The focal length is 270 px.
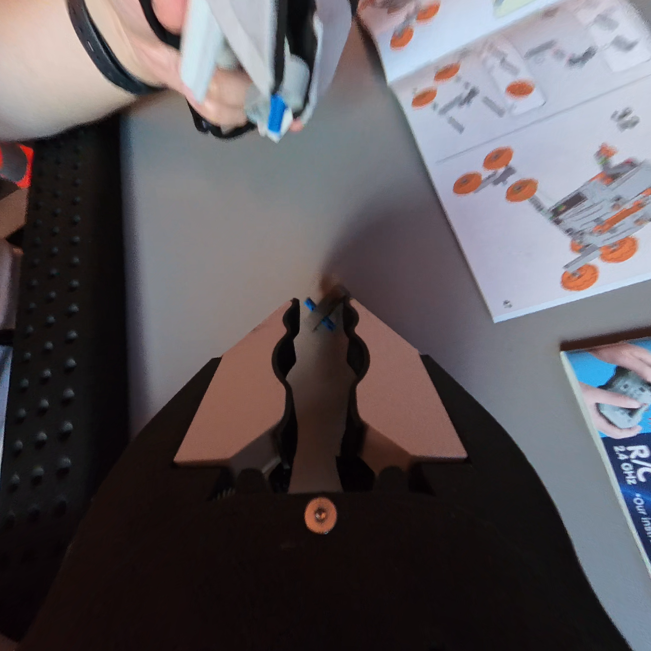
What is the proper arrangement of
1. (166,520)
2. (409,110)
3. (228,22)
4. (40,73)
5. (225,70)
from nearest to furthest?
(166,520) → (228,22) → (225,70) → (409,110) → (40,73)

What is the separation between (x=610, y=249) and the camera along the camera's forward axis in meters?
0.132

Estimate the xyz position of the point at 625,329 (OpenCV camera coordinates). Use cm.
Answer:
(13.6, 0.2, 12.4)

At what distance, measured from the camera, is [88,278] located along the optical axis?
208 mm

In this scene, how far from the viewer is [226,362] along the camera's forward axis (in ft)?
0.303

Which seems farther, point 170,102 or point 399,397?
point 170,102

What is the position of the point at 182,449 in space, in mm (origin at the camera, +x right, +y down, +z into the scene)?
(-34, 30, 66)

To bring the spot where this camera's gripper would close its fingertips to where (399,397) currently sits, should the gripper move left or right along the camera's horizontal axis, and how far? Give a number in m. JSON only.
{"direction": "right", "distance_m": 0.023}

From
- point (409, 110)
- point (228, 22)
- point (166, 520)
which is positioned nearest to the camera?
point (166, 520)

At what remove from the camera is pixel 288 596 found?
0.135 ft

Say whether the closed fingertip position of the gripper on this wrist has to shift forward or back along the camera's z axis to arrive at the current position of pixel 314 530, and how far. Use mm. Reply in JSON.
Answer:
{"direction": "back", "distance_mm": 102}

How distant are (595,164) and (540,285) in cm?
7.3

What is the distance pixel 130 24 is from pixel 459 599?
0.885ft

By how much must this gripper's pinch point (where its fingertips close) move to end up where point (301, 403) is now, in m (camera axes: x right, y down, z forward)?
(-0.012, 0.059, 0.005)

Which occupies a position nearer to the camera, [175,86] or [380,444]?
[380,444]

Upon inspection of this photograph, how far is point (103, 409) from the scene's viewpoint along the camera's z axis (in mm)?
178

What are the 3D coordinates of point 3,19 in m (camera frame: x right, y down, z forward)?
(-0.250, -0.238, 0.212)

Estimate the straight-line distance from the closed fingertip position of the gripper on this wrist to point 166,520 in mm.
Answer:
116

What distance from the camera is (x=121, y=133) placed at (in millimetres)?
282

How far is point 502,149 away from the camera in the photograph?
0.158 meters

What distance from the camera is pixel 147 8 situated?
10.8cm

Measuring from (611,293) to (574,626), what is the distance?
0.479 feet

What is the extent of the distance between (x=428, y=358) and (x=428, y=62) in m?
0.218

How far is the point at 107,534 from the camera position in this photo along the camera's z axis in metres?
0.051

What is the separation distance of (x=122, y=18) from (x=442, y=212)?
8.24 inches

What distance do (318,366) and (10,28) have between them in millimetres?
357
